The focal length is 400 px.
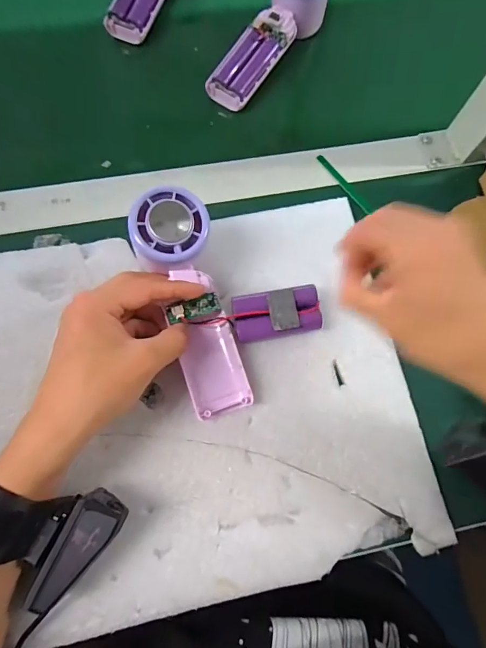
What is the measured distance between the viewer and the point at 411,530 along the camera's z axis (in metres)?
0.287

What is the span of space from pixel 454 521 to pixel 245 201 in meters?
0.302

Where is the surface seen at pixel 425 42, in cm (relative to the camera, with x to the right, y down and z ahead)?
(24.6, -38.1, 56.0)

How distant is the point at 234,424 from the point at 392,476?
0.399 feet

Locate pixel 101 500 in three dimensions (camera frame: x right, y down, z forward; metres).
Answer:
(-0.088, 0.110, 0.245)

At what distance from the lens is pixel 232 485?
28.1cm

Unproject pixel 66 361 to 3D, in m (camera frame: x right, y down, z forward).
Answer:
(-0.106, 0.022, 0.238)

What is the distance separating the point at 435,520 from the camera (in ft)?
0.945

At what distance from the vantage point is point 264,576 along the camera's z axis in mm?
265

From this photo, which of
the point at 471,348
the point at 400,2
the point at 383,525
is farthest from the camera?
the point at 400,2

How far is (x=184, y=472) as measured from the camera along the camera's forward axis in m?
0.282

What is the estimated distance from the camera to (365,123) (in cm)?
61.5

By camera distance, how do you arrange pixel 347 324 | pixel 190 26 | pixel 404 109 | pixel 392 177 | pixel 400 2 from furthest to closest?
pixel 404 109 → pixel 400 2 → pixel 190 26 → pixel 392 177 → pixel 347 324

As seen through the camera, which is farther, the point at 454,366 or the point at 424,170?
the point at 424,170

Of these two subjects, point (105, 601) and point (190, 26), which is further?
point (190, 26)

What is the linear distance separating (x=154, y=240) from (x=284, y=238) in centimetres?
12.2

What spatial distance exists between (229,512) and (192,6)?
526 mm

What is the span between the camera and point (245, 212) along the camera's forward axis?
35.6cm

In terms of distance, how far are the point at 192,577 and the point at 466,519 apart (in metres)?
0.198

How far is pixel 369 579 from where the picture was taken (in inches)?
16.44

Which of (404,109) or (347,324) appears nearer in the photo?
(347,324)

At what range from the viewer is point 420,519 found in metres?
0.288

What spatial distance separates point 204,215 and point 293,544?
0.239 meters
